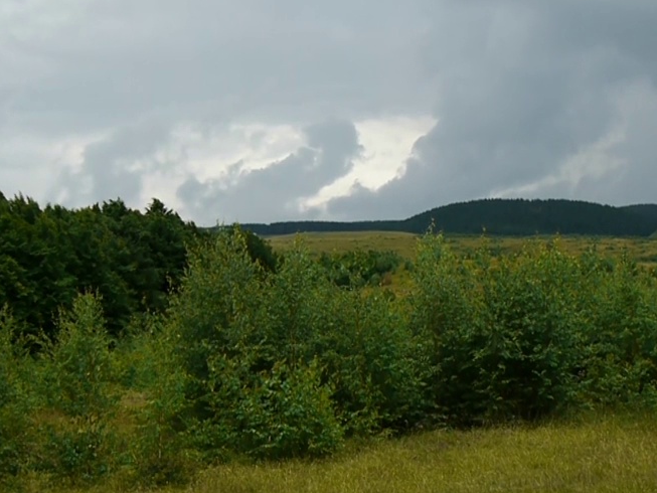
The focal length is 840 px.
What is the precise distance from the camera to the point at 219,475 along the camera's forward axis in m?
15.5

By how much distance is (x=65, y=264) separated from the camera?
62663 millimetres

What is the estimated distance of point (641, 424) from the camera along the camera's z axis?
19.2 m

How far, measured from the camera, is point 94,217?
253 ft

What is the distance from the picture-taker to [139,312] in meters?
66.7

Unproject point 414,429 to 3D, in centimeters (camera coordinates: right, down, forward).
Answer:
(219, 469, 2155)

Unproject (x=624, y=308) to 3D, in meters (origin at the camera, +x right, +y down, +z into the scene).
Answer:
(8.95, 1.88, 25.44)

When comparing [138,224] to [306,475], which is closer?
[306,475]

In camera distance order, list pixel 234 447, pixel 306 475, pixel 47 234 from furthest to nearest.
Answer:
pixel 47 234 > pixel 234 447 > pixel 306 475

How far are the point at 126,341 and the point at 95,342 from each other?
85.0 ft

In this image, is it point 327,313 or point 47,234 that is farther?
point 47,234

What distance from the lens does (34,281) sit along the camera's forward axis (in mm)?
59964

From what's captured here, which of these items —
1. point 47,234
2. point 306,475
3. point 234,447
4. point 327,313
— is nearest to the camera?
point 306,475

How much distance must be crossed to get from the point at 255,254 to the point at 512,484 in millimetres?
59653

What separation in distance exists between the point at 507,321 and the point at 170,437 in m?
9.22

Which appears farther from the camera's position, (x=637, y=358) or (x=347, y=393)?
(x=637, y=358)

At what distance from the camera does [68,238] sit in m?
64.9

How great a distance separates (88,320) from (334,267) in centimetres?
862

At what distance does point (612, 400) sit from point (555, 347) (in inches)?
119

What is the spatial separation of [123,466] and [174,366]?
14.8ft

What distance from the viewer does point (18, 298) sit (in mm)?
57508

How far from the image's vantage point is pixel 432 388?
2231 centimetres

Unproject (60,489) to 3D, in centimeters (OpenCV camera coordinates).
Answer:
(-479, 435, 1506)
